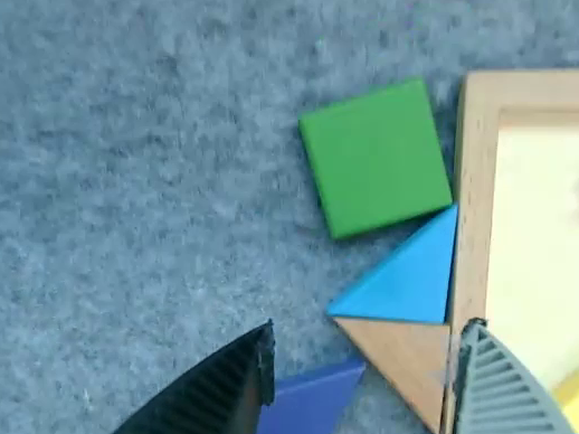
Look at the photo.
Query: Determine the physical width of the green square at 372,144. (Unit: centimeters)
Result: Somewhere near 3.4cm.
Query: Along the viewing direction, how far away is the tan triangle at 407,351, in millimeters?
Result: 147mm.
